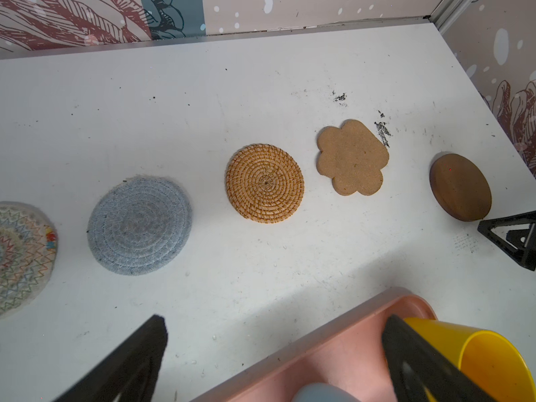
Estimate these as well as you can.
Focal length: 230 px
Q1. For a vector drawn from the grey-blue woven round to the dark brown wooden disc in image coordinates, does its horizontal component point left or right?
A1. Right.

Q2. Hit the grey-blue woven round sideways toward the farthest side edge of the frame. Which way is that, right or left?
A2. Right.

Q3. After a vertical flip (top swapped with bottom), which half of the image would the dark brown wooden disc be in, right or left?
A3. Right.

